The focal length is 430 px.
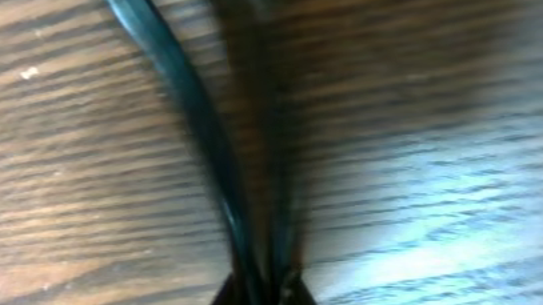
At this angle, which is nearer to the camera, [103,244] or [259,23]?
[259,23]

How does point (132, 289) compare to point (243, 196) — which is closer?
point (243, 196)

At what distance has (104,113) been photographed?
75 mm

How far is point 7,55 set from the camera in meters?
0.071

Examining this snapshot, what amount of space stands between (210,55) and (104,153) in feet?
0.099

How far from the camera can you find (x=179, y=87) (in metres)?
0.069

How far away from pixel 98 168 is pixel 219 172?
0.024 meters

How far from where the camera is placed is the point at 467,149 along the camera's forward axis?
0.069 m

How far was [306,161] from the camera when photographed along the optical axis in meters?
0.075

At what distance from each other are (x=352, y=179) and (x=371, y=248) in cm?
1.8

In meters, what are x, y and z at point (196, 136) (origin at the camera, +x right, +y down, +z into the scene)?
(-0.013, -0.003, 0.074)

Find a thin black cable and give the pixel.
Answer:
(182,87)

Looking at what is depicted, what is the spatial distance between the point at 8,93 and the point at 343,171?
60 mm

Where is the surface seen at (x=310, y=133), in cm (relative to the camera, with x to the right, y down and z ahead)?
(0.6, -0.3, 7.2)

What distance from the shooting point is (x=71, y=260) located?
10.1cm

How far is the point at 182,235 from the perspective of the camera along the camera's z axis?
0.297ft

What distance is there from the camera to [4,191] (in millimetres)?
91
